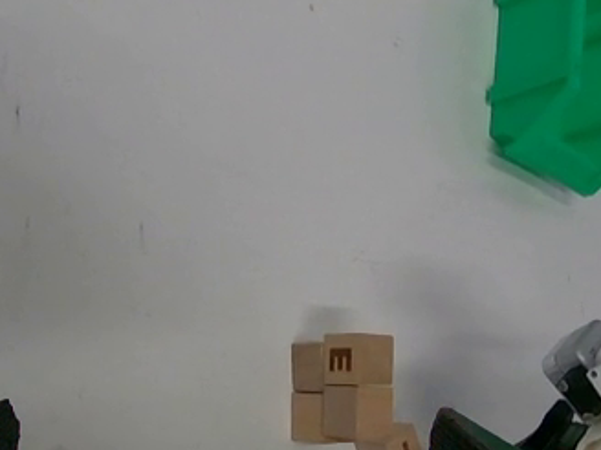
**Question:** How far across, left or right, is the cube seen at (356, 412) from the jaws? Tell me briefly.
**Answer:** 7 centimetres to the right or so.

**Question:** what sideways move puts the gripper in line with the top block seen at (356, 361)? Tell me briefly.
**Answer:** About 7 centimetres to the right, I think.

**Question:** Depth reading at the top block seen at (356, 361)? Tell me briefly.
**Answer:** Estimated at 41 centimetres.

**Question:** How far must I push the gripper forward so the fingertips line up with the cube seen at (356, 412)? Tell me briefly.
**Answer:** About 14 centimetres, forward only.

